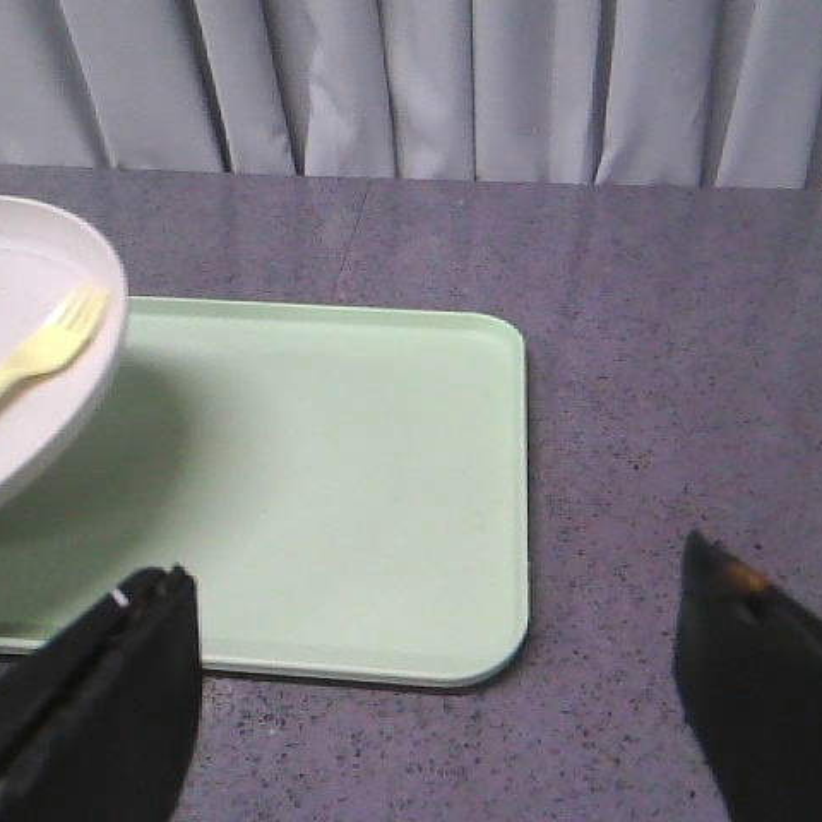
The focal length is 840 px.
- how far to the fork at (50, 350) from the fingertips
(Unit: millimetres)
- I estimate 327 mm.
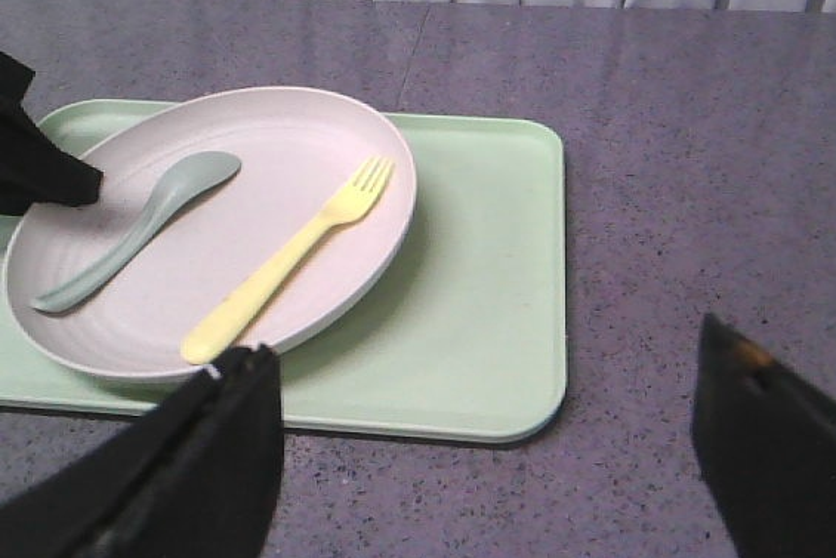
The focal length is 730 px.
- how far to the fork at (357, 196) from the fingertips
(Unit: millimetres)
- I estimate 362 mm.
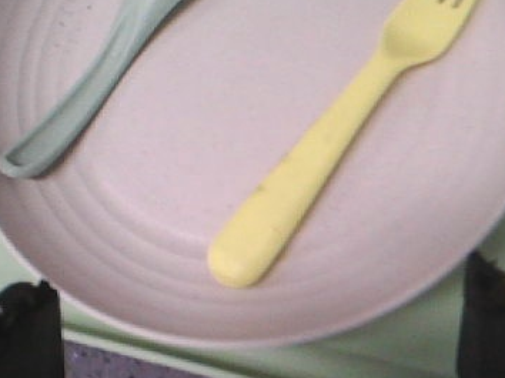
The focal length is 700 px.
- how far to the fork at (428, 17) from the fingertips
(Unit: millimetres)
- I estimate 189 mm.
